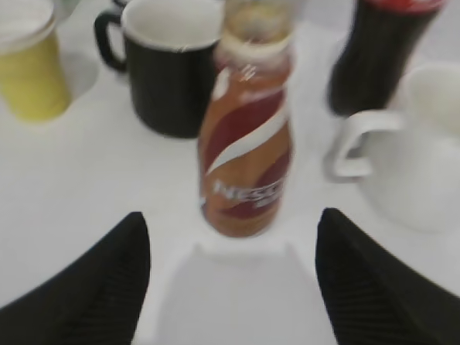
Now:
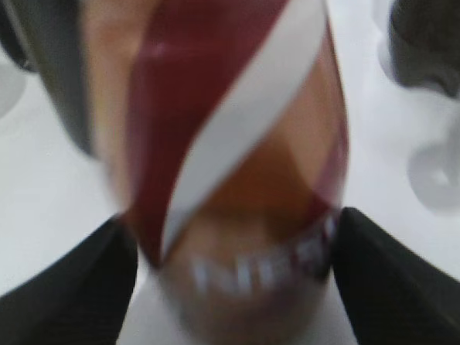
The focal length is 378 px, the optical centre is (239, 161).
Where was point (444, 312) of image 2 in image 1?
on the gripper
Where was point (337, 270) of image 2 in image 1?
on the gripper
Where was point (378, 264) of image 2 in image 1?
on the gripper
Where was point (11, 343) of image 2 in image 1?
on the gripper
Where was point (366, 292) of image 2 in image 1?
on the gripper
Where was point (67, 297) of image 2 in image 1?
on the gripper
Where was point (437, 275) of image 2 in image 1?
on the gripper
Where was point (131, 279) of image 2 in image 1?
on the gripper
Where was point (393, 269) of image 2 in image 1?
on the gripper
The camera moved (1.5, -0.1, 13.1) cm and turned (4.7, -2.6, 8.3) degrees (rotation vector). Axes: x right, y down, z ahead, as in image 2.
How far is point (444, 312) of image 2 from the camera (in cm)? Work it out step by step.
Match in image 1: it moves with the camera, so can't triangulate
Estimated depth ≈ 6.7 cm
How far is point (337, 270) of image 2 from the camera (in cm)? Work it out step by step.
Match in image 1: it moves with the camera, so can't triangulate
Estimated depth ≈ 11.6 cm
